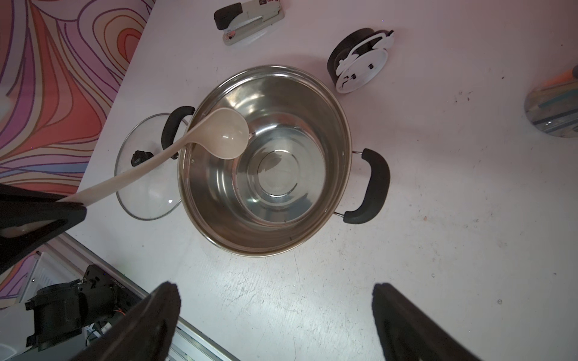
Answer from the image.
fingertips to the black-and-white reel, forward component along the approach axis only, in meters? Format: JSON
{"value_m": 0.298}
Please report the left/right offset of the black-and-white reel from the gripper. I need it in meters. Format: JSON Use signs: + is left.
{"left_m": -0.124}
